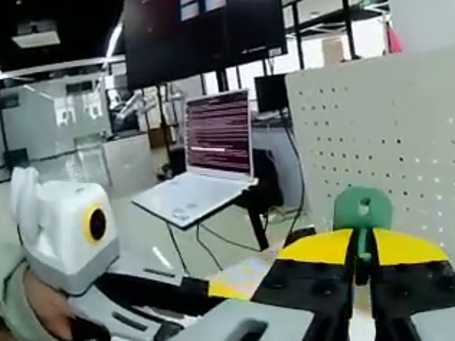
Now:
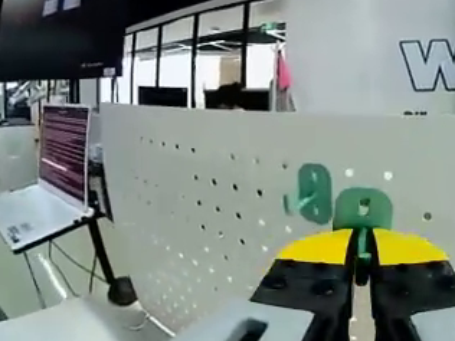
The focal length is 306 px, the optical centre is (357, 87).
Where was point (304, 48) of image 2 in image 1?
[409, 16]
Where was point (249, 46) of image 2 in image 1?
[353, 24]
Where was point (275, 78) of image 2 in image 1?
[387, 48]
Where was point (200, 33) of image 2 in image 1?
[301, 20]
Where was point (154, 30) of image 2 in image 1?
hidden
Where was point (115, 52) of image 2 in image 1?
[278, 34]
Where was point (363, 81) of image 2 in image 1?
out of view
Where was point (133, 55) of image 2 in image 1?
hidden
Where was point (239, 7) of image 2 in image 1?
out of view
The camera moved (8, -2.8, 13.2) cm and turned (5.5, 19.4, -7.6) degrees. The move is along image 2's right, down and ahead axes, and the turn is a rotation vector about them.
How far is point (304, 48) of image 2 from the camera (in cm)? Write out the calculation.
In image 1: (409, 16)
Lens distortion: small
Without the rotation = (409, 16) rotated by (-5.5, -19.4, 7.6) degrees = (311, 47)
Parallax in x = 311 - 304 = 7 px, too small to triangulate
Depth: about 279.8 cm
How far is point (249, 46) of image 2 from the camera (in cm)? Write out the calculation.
In image 1: (353, 24)
Lens distortion: too large to triangulate
Depth: about 383.6 cm
